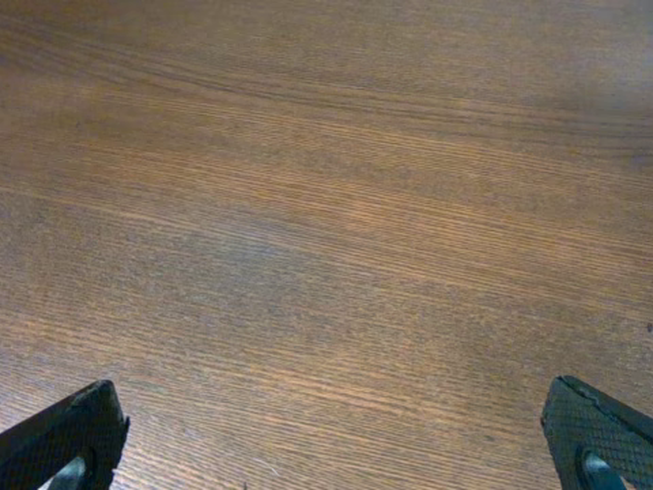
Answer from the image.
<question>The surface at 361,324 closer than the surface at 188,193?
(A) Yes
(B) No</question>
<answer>A</answer>
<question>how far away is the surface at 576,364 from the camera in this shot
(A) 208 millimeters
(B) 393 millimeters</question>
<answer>A</answer>
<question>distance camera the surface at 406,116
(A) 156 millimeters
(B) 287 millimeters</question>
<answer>B</answer>
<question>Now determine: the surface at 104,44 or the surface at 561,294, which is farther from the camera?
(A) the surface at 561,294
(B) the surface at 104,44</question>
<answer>B</answer>
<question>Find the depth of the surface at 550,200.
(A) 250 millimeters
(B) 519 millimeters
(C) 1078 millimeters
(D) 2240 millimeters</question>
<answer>A</answer>
